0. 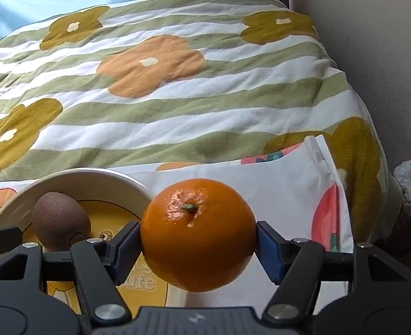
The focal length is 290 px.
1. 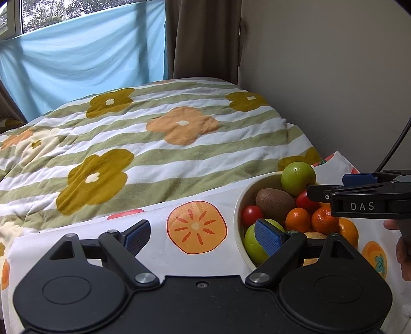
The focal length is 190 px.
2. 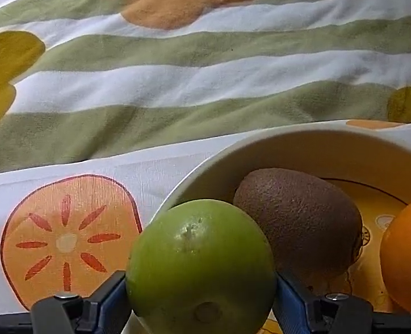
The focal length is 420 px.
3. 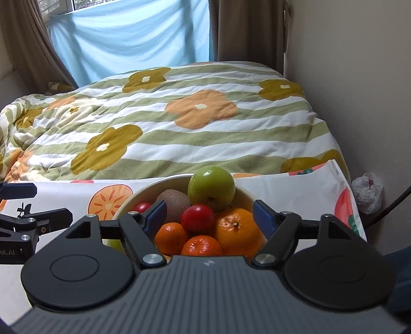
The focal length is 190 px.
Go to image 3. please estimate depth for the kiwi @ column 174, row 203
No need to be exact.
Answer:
Estimated at 9 inches.
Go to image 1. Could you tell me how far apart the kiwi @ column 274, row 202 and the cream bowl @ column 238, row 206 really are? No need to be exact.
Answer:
roughly 2 inches
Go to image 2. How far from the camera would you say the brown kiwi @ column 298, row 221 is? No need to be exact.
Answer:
Close to 7 inches.
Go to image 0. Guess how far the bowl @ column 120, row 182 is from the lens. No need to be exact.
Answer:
Its depth is about 10 inches.
